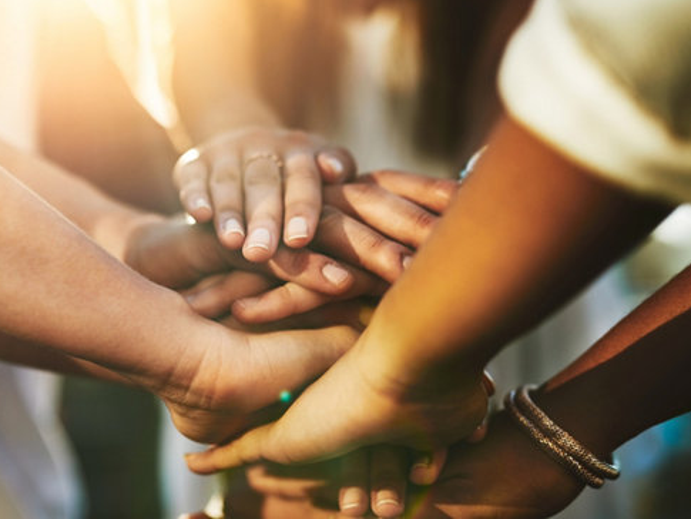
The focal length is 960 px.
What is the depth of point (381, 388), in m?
0.424
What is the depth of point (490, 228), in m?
0.379
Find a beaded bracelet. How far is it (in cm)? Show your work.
Position in the image: (557, 441)
Edges: (506, 395), (604, 481)
Size in the image = sqrt((604 - 506)**2 + (481 - 395)**2) = 130 px
Actual size ~ 6.3 cm
Depth = focal length * actual size / size in the image = 960 * 6.3 / 130 = 46.5 cm
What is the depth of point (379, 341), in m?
0.423
